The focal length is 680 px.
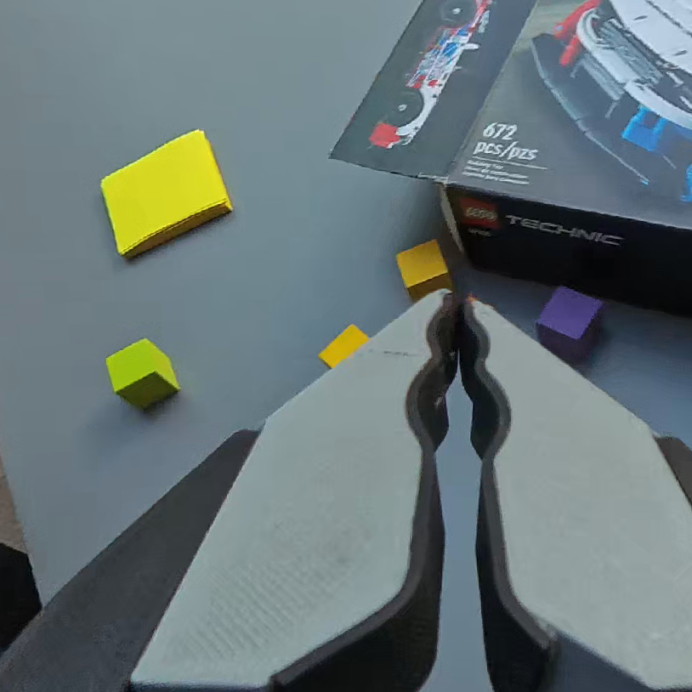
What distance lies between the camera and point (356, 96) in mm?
508

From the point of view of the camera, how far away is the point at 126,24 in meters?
0.647

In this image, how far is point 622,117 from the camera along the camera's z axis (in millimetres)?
329

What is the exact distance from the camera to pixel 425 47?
1.301 ft

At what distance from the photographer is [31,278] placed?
0.521 meters

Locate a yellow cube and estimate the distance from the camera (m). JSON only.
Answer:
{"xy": [422, 267], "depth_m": 0.382}

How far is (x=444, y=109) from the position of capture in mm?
369

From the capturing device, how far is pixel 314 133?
504 millimetres

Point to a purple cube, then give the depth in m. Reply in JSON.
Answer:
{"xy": [570, 320], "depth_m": 0.333}

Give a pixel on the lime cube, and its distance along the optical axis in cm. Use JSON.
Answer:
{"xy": [142, 373], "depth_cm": 40.8}
